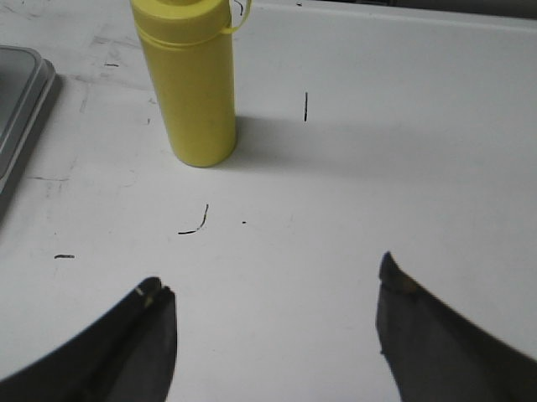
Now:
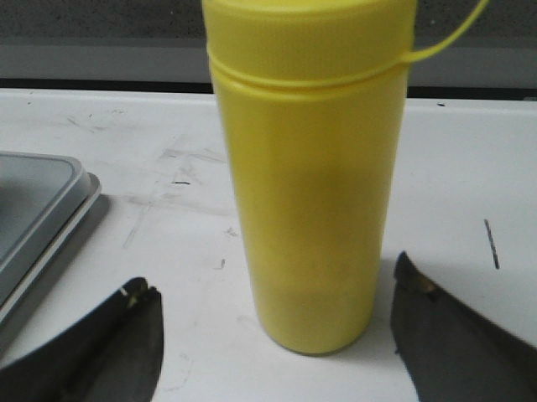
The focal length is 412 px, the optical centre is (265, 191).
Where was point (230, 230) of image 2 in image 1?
[151, 100]
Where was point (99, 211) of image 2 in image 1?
[56, 86]
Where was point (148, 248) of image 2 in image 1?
[97, 112]
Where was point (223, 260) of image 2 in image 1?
[149, 119]
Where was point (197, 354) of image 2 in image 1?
[140, 170]
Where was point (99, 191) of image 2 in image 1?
[54, 73]
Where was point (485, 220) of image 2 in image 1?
[306, 93]
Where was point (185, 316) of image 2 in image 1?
[130, 151]
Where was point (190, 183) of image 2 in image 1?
[118, 65]
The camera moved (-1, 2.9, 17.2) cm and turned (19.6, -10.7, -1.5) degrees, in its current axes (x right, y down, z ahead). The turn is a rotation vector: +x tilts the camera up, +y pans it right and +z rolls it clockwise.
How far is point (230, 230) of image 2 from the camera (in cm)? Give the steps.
In image 1: (151, 100)
Lens distortion: small
Without the rotation = (151, 100) rotated by (-19.6, 10.7, 1.5) degrees = (233, 242)
Shift in y = 242 - 230 = 12 px
Pixels from centre = 242 - 191 = 51 px
Depth = (focal length × move down - pixels from centre × move ahead) / shift = (412 × 2.9 - 51 × 17.2) / 12 = (1194.8 - 877.2) / 12 = 317.6 / 12 = 26.5 cm
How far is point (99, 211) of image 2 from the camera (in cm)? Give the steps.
In image 1: (56, 86)
Lens distortion: small
Without the rotation = (56, 86) rotated by (-19.6, 10.7, 1.5) degrees = (151, 228)
Shift in x = 151 - 99 = 52 px
Pixels from centre = 151 - 265 = -114 px
Depth = (focal length × move right - pixels from centre × move ahead) / shift = (412 × (-1) - (-114) × 17.2) / 52 = (-412 - (-1960.8)) / 52 = 1548.8 / 52 = 29.8 cm
